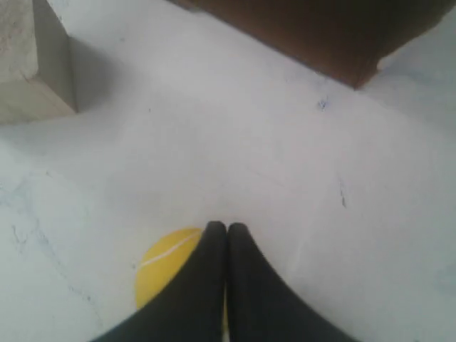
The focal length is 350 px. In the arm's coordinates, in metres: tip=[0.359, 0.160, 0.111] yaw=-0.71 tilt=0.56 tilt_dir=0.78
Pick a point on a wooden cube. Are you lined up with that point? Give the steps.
Wooden cube: pixel (37, 92)
Going straight down, the gripper lands at: (213, 239)
Gap right in the image ~ -0.096 m
Gap up in the image ~ 0.076 m
Image right, in the arm's axes = (cos(yaw), sin(yaw)) = (cos(-0.71), sin(-0.71)) = (0.758, -0.652)
Image up, in the arm's axes = (-sin(yaw), cos(yaw)) = (0.652, 0.758)
Move = gap right * image right + gap up * image up = -0.096 * (0.758, -0.652) + 0.076 * (0.652, 0.758) = (-0.023, 0.120) m
Goal = tip + move = (0.359, 0.160) + (-0.023, 0.120) = (0.336, 0.280) m
Length of the move = sqrt((-0.023)**2 + 0.120**2) = 0.122 m
Lined up (within 0.02 m)? 0.122 >= 0.02, so no
